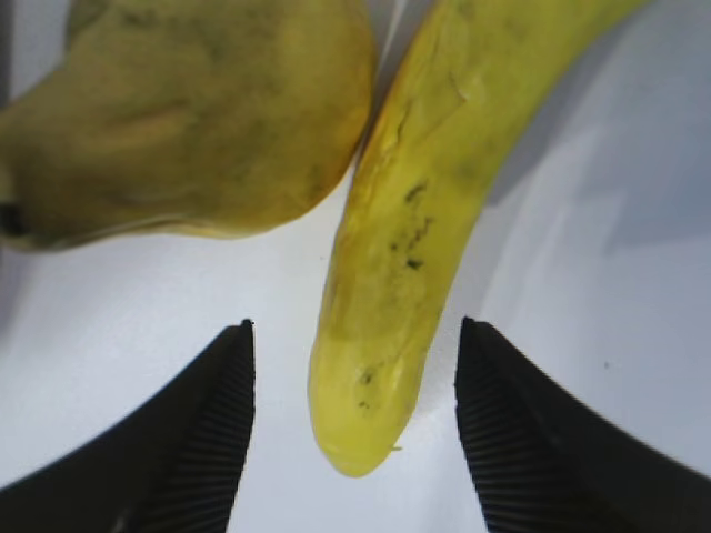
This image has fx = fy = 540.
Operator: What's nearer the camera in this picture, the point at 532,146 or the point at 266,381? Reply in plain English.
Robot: Looking at the point at 532,146 and the point at 266,381, what sits nearer the lens is the point at 532,146.
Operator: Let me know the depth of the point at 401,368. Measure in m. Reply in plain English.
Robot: The depth of the point at 401,368 is 0.165 m.
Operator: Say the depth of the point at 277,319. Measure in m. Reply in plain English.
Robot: The point at 277,319 lies at roughly 0.203 m from the camera.
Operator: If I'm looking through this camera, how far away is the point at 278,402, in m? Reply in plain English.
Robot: Relative to the camera, the point at 278,402 sits at a depth of 0.214 m.
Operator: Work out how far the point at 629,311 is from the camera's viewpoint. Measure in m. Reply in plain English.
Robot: In this image, the depth of the point at 629,311 is roughly 0.175 m.
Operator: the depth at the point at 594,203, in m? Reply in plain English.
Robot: The camera's distance to the point at 594,203 comes out to 0.168 m.
